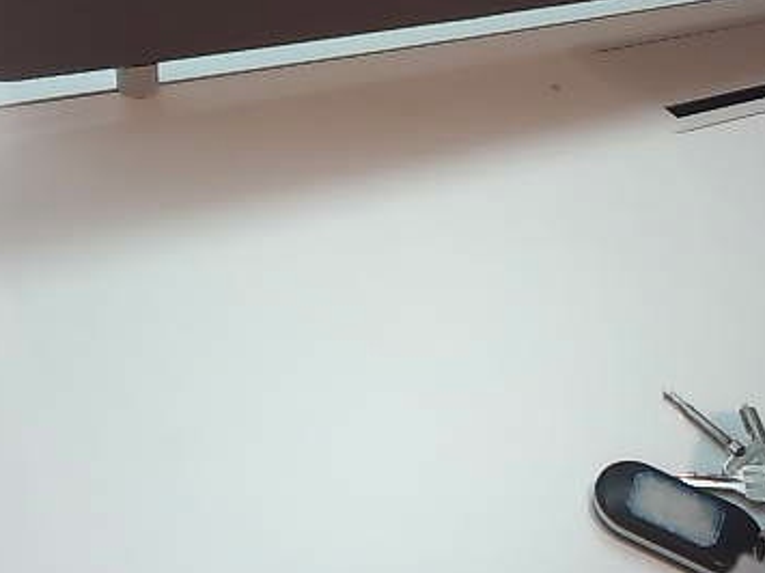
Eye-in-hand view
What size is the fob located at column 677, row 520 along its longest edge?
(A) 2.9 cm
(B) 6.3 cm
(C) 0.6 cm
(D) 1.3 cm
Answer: B
